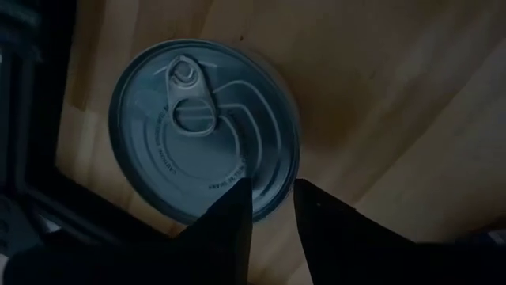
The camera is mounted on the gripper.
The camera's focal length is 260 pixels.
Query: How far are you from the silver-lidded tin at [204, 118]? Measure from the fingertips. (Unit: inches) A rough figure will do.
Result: That's about 2 in.
